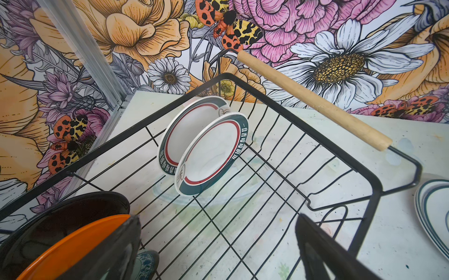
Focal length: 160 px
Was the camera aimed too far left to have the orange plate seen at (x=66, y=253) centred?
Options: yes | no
no
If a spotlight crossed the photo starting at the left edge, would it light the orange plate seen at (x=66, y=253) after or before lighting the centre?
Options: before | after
before
